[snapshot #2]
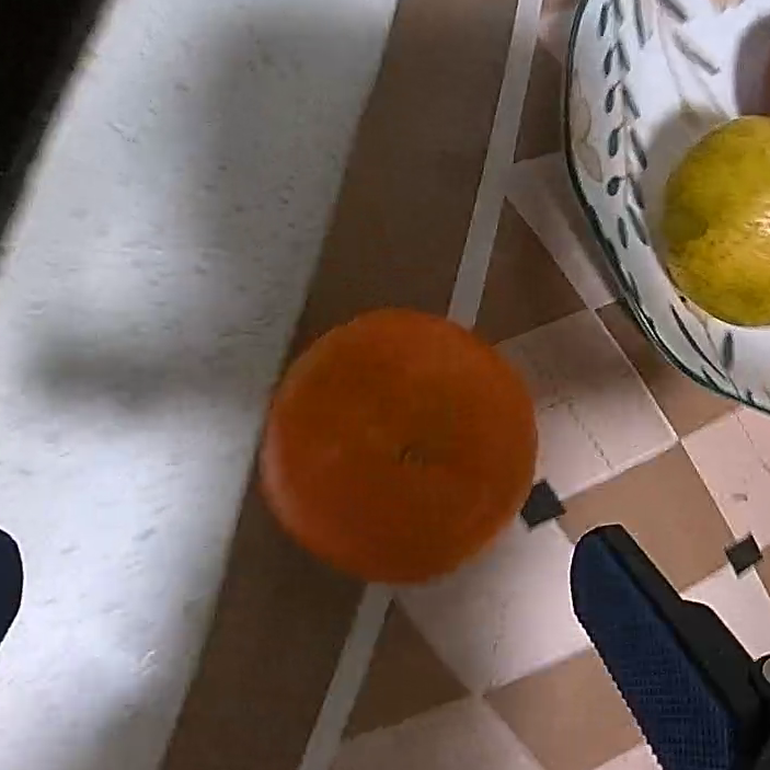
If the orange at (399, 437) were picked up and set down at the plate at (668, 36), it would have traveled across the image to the right.
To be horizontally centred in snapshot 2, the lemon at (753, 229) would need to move left.
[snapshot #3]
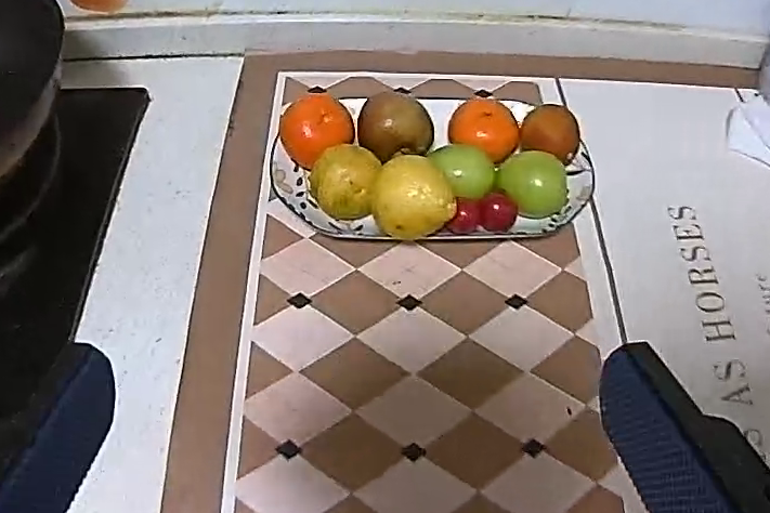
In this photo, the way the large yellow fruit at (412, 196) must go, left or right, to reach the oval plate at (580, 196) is right.
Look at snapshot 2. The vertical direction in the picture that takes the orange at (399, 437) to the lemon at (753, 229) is up.
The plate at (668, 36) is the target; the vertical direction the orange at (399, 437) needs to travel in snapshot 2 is up.
